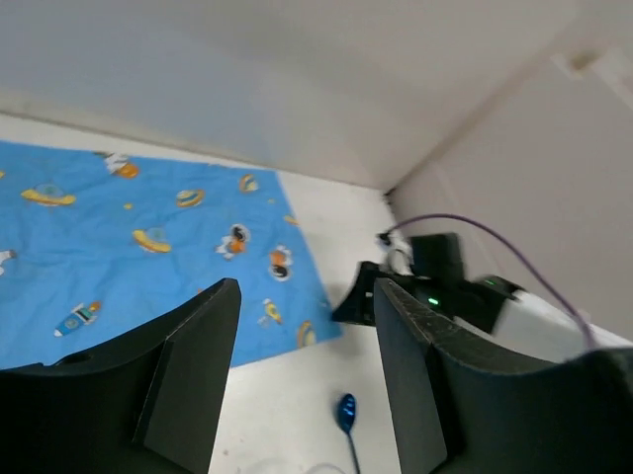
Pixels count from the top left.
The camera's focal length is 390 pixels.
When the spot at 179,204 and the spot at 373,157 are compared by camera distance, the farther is the spot at 373,157.
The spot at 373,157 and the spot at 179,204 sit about 47.4 cm from each other.
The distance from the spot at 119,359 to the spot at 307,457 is 53.0 cm.
